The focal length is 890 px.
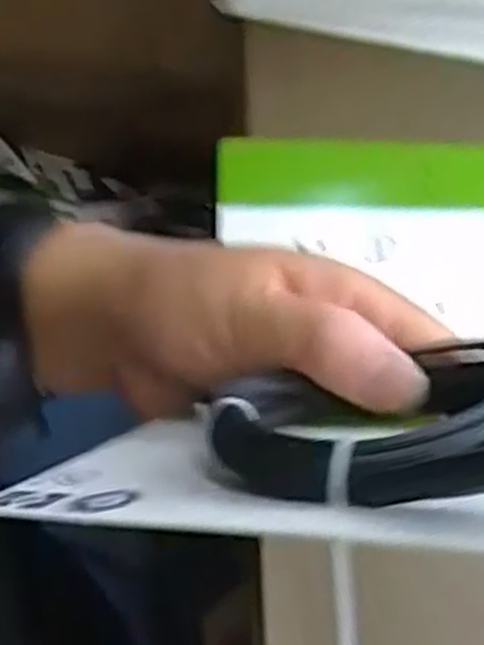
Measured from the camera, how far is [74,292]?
0.922 ft

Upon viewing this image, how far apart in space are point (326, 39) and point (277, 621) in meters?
0.245

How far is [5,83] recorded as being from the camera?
82.3cm

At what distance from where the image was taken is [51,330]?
287mm

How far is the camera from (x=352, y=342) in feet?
0.724

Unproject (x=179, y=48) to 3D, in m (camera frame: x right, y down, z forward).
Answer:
(-0.055, -0.244, 0.782)

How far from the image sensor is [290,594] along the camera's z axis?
315 mm

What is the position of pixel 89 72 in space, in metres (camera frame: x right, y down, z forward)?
(-0.139, -0.230, 0.814)

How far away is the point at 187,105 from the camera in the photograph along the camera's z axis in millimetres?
840

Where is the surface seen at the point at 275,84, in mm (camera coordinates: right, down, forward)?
(15, -107, 394)

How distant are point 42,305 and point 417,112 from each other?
0.199 m

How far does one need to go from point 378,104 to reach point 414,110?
1.6 centimetres

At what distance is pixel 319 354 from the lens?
222 millimetres

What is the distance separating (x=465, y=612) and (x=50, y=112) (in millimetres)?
675

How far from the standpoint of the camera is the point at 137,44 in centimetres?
78.1

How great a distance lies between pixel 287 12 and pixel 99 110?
0.506m

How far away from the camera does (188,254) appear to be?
26.3cm
